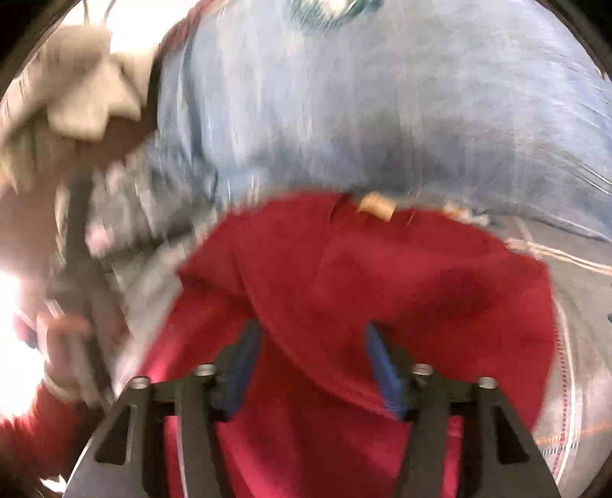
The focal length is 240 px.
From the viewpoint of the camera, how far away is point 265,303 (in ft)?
0.69

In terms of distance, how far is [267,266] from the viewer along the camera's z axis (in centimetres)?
24.1

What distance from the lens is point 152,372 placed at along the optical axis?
203 mm

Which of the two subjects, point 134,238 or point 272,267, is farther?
point 134,238

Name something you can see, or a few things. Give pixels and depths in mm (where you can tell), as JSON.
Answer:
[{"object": "beige cloth", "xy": [77, 96]}, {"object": "shirt", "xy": [383, 276], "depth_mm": 199}]

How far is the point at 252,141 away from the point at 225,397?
15.54 inches

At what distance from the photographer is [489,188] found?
0.23m

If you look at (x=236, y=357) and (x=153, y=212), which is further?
(x=153, y=212)

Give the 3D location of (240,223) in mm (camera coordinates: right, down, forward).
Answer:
(-91, -52, 307)

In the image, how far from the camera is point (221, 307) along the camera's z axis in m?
0.24

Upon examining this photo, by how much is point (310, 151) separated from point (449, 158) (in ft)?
0.66

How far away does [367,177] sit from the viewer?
0.32m

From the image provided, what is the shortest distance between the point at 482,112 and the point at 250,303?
354mm

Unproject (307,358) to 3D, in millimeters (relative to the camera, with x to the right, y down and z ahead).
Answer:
(-1, 72, 168)

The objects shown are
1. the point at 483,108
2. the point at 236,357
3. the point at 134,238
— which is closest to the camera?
the point at 236,357

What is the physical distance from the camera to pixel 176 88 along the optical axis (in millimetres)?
361

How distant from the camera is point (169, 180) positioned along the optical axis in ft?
1.46

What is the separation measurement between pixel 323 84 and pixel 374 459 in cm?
41.3
